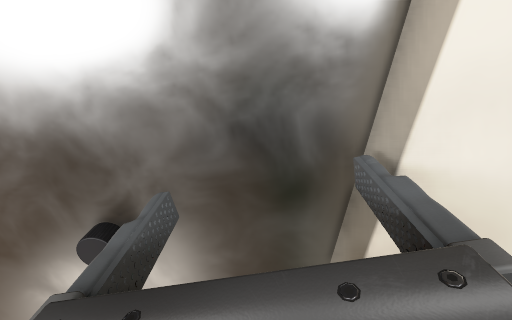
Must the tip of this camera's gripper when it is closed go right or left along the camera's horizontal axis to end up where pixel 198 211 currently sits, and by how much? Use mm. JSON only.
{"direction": "left", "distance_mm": 50}

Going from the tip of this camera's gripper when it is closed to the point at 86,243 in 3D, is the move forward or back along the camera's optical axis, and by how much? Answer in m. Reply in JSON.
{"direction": "forward", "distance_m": 0.042}

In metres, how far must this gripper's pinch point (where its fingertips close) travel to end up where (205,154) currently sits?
0.056

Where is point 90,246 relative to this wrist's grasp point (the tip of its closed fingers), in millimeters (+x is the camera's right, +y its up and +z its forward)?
(-132, -50, 43)

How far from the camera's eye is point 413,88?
0.130 m

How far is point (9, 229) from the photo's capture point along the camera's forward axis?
21.6cm

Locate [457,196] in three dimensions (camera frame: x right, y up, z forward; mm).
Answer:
(113, -21, 140)

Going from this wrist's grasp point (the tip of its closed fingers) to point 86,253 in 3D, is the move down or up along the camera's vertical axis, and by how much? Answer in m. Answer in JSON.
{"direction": "down", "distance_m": 0.057}

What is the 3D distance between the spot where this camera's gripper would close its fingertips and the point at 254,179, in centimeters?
3.9

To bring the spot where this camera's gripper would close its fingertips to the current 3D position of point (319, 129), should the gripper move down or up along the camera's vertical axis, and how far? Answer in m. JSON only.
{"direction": "up", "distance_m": 0.039}

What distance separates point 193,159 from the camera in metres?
0.185

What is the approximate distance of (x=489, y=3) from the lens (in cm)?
10.5

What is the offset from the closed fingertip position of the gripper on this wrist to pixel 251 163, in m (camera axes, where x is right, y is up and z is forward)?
(-0.006, 0.015, 0.034)

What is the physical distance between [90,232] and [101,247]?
0.016 meters

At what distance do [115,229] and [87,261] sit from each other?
3.2 cm

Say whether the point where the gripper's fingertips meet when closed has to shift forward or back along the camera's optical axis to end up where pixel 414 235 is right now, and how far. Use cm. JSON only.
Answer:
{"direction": "back", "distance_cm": 6.7}

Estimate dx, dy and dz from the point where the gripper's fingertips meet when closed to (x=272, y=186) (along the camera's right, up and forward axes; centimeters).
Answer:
(1.0, -0.3, 4.1)

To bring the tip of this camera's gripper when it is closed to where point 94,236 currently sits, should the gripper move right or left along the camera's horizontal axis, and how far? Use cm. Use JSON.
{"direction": "left", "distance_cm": 12.8}

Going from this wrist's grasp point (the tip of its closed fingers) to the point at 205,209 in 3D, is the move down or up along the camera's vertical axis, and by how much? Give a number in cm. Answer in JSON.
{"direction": "down", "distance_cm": 2.3}
